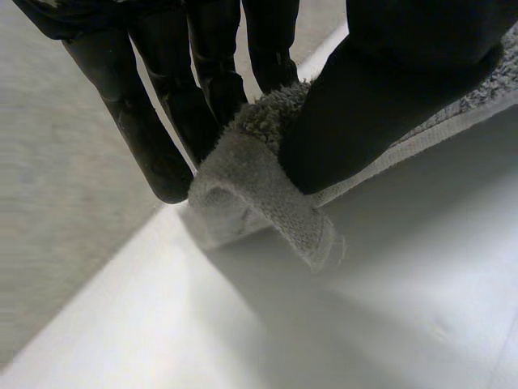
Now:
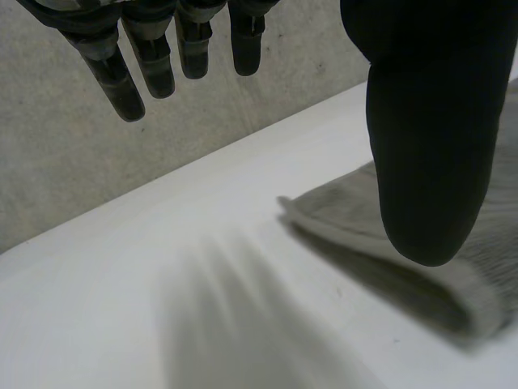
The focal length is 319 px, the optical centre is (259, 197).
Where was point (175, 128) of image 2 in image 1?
[123, 183]
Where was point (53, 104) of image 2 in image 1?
out of view
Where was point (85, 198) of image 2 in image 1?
[48, 302]
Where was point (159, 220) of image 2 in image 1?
[144, 299]
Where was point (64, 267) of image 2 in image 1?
out of view
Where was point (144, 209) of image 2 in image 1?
[122, 289]
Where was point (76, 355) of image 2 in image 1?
out of view
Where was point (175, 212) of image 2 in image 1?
[160, 281]
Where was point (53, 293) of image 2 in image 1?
out of view
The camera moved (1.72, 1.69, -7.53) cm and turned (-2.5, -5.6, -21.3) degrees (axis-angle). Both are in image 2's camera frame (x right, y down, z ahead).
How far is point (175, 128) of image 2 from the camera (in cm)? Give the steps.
Match in image 1: (123, 183)
Lens distortion: small
Without the rotation = (123, 183) rotated by (2.5, 5.6, 21.3) degrees = (173, 129)
Parallax in x = 173 - 175 = -2 px, too small to triangulate
Estimated depth ≈ 64.7 cm
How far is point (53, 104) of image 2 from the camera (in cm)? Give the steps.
Match in image 1: out of view, so can't triangulate
Estimated depth ≈ 55.5 cm
